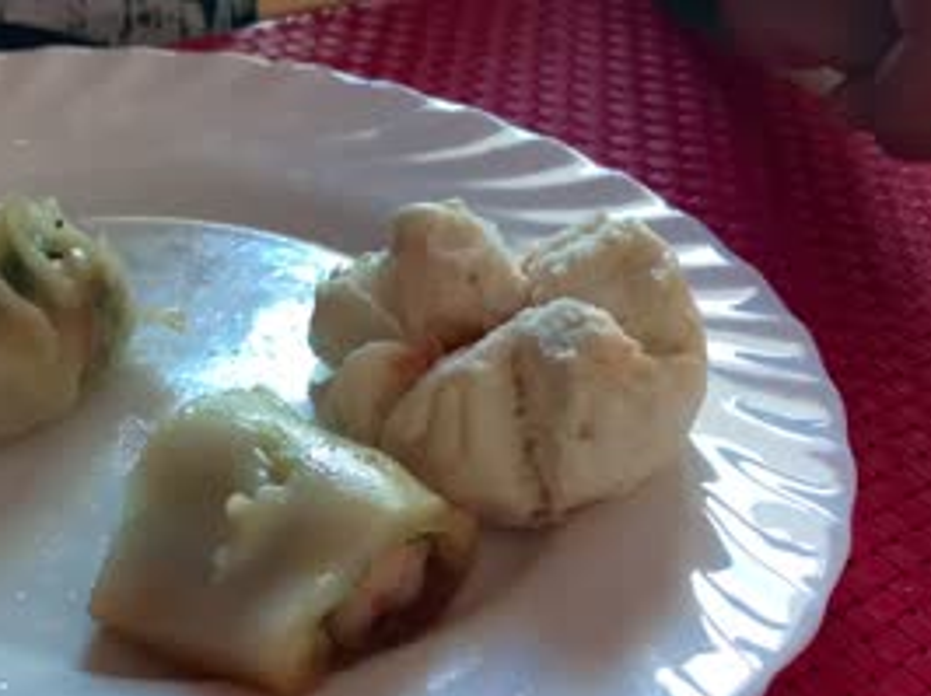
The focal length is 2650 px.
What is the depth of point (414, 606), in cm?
44.9
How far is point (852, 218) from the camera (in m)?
0.59
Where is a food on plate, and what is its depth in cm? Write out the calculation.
Location: (540, 382)
Edges: (351, 438), (701, 323)
Size in the image = √((701 − 351)² + (438 − 323)²) = 368 px
True size ≈ 6.4 cm
Depth = focal length × true size ÷ size in the image = 2650 × 6.4 ÷ 368 = 46.1 cm
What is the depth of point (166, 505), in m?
0.45
